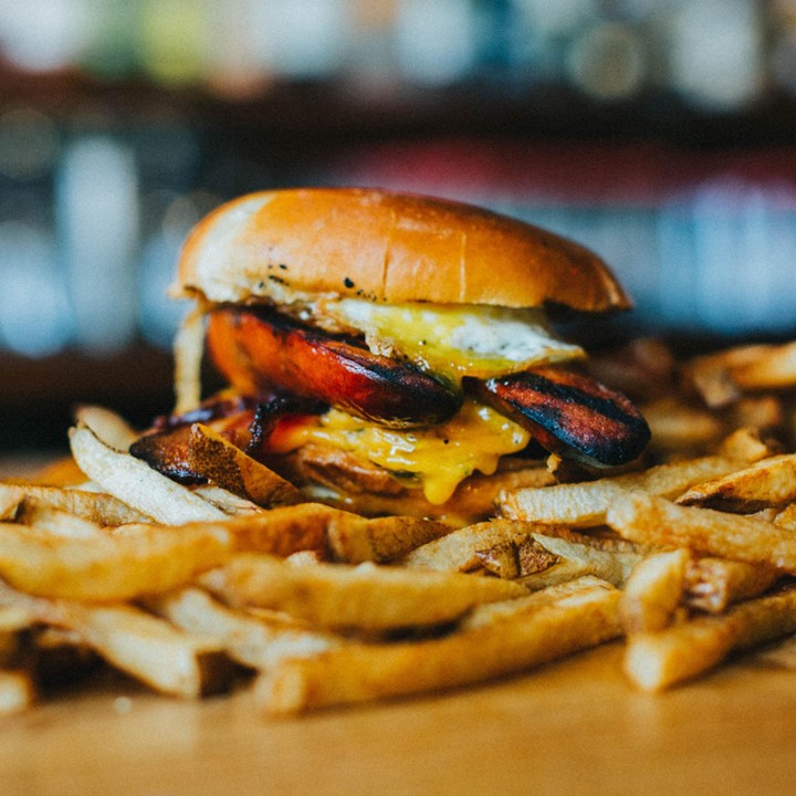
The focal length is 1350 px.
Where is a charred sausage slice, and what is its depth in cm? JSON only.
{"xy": [325, 369], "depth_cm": 33.7}
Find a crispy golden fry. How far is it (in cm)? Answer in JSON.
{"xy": [447, 656], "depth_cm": 27.5}
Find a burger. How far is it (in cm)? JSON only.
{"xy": [393, 352], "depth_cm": 33.8}
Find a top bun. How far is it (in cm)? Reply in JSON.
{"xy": [385, 251], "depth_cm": 34.3}
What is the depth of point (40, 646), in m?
0.28
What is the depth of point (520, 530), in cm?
31.9
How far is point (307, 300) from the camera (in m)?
0.35
